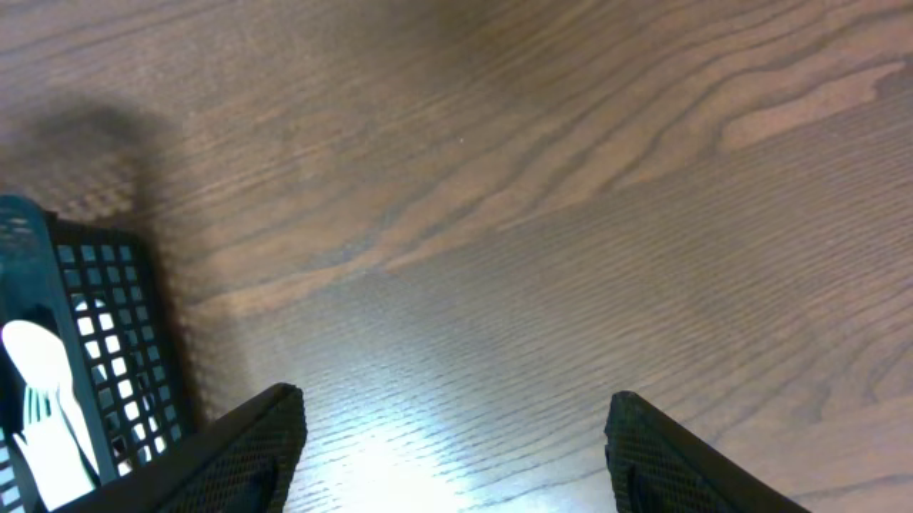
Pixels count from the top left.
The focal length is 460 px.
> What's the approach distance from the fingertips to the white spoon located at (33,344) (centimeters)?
16.1
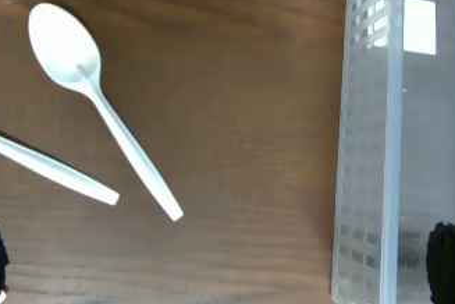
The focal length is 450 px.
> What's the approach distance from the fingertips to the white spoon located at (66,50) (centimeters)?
21.5
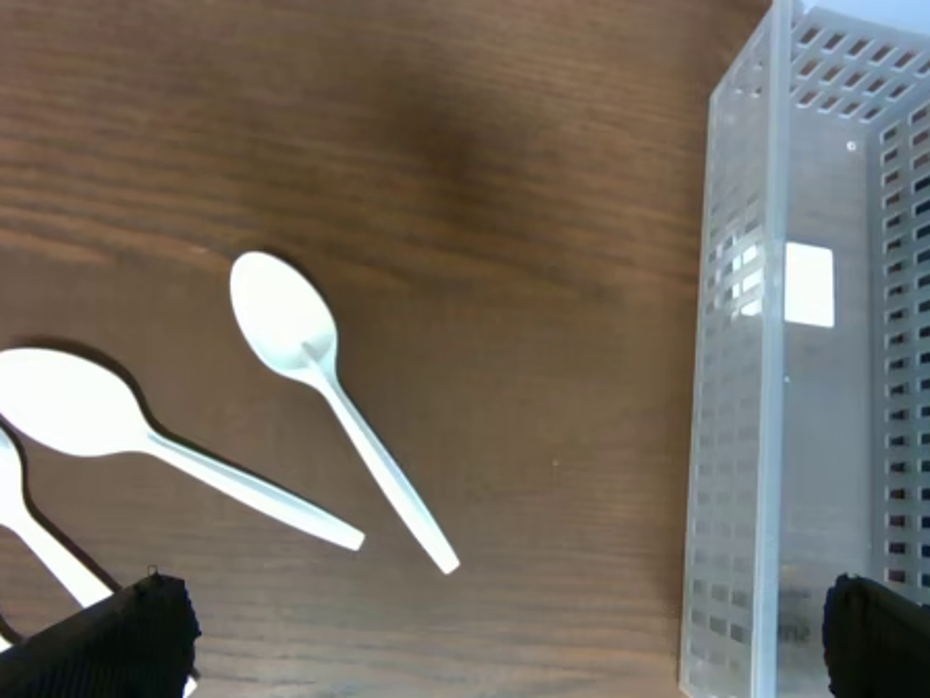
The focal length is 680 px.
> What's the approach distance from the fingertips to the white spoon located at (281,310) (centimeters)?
21.9
